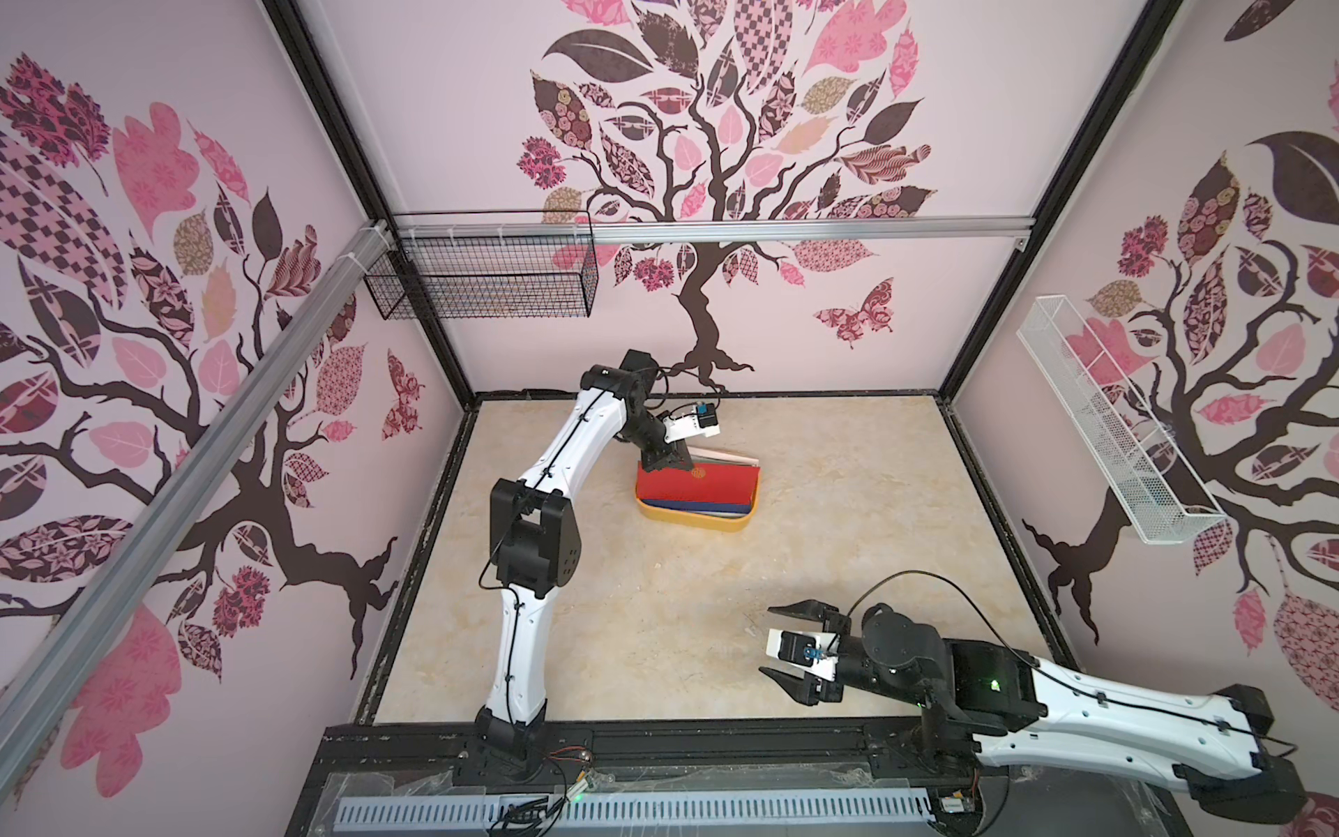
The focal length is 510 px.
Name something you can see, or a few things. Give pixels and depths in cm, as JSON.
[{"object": "aluminium rail", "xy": [137, 566], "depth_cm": 48.6}, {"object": "white wire basket", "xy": [1139, 468], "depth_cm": 76.0}, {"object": "black wire basket", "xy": [406, 282], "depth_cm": 100.1}]
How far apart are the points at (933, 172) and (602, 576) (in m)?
0.941
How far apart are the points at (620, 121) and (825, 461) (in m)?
0.759
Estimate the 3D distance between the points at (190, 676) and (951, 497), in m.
1.221
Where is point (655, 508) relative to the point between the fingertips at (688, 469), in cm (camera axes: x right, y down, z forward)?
-6.2, 8.0, 5.9
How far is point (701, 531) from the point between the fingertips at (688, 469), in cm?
15.3
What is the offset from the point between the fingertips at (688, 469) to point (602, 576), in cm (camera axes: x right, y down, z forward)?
-16.2, 20.4, 3.9
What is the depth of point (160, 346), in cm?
54.0
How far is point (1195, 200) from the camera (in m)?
0.674
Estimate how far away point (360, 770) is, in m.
0.748
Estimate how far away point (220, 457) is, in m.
0.571
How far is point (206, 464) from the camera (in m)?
0.560
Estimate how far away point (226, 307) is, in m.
0.622
